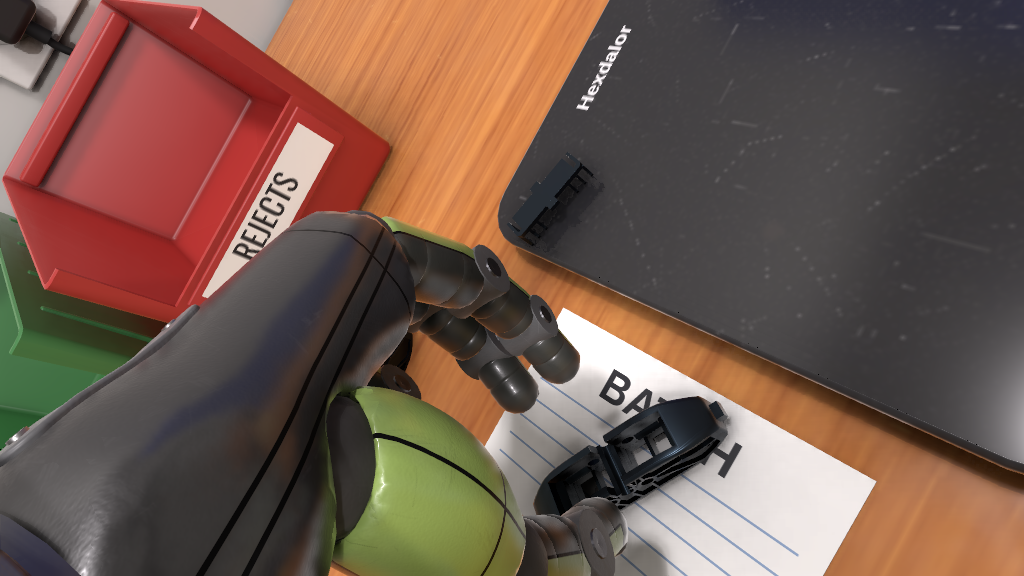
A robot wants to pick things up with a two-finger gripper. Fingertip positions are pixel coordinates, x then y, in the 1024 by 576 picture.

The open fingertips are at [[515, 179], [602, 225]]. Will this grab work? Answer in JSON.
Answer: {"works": true}

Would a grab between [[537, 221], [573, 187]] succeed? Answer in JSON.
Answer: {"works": false, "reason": "too_narrow"}

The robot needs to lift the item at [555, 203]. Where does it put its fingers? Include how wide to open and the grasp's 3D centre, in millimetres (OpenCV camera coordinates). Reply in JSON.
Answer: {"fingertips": [[527, 185], [584, 222]], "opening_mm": 39, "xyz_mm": [17, -35, 262]}

